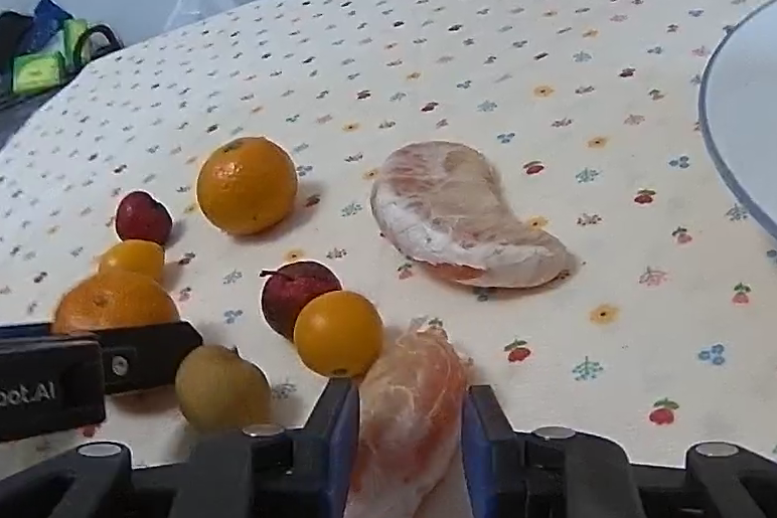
Any idea how far the peeled pomelo segment near x=443, y=211 is from the small orange fruit near x=247, y=179?
8.5 centimeters
The small orange fruit near x=247, y=179 — how wide is it in reality?
4.0 centimeters
